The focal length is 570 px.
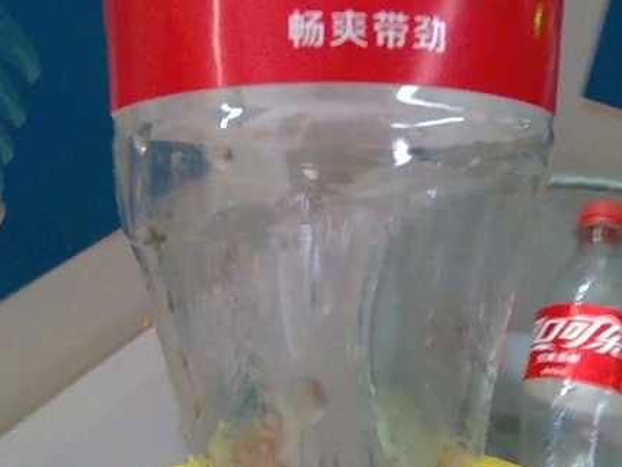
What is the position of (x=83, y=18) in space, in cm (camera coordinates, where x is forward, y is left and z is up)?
(50.3, 19.4, 18.2)

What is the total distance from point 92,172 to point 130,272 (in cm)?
13.2

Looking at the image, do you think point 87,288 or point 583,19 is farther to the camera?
point 583,19

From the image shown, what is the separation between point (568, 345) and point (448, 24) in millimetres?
287

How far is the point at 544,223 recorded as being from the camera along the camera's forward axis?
0.387 metres

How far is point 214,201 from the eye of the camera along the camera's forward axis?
67 mm

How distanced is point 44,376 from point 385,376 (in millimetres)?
641

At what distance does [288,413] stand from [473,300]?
27mm

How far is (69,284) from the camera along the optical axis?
0.593 meters

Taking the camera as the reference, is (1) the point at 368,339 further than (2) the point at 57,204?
No

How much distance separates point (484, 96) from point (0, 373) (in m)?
0.629

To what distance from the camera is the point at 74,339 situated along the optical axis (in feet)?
2.054

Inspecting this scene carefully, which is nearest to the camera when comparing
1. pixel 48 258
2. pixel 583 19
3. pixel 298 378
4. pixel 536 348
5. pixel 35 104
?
pixel 298 378

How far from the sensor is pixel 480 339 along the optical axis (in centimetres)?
7.2

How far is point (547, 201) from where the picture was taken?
37.9 cm

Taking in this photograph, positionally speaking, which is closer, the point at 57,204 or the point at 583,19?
the point at 57,204

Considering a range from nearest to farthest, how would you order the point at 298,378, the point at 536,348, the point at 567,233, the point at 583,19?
the point at 298,378 → the point at 536,348 → the point at 567,233 → the point at 583,19

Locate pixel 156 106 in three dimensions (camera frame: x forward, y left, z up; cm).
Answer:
(7.0, 1.8, 1.5)

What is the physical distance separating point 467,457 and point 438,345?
16mm

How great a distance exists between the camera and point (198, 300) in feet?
0.226

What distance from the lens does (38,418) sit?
0.593 metres

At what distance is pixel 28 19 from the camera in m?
0.473

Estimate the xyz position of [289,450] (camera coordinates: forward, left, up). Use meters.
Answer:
(0.063, 0.002, -0.025)
